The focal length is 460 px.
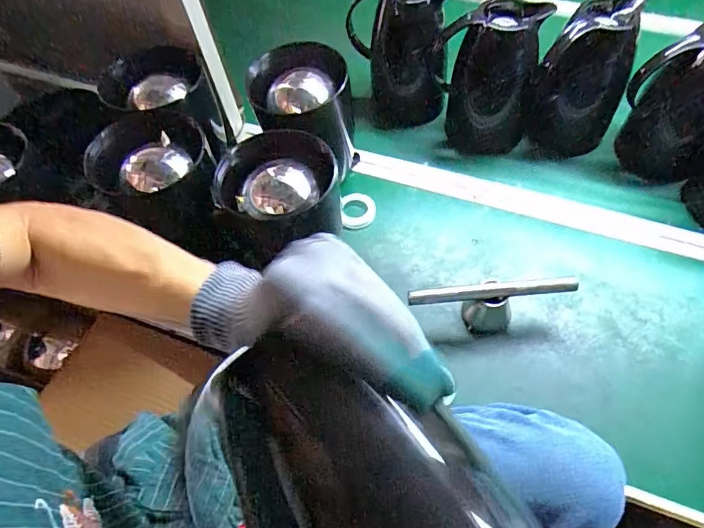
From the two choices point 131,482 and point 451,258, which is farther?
point 451,258

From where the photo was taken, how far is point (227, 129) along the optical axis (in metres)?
0.71

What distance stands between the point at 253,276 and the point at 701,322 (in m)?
0.57

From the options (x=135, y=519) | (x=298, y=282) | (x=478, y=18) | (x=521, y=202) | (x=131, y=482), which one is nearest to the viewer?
(x=298, y=282)

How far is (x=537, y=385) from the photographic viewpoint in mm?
528

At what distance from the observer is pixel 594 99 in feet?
2.28

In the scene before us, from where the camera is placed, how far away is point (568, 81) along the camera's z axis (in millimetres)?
658

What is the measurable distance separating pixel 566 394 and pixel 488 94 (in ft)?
1.51

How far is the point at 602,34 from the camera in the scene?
1.968 feet

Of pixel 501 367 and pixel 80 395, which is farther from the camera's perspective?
pixel 80 395

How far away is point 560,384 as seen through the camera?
1.727 feet

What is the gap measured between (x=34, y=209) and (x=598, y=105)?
74.6 centimetres

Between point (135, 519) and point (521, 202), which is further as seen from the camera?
point (521, 202)

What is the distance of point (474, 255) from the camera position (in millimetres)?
632

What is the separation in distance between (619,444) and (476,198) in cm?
37.3

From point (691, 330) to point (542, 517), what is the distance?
0.36 meters

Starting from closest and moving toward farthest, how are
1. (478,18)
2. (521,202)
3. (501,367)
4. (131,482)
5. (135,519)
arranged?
(135,519)
(131,482)
(501,367)
(478,18)
(521,202)

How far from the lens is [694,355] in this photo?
537 mm

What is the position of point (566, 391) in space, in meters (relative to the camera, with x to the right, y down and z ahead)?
(0.250, 0.147, 0.521)

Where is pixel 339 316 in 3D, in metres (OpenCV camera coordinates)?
(-0.006, 0.025, 0.218)

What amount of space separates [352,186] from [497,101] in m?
0.27

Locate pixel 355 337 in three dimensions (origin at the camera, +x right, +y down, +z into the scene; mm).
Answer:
(2, 34, 215)

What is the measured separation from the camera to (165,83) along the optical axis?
0.61 m
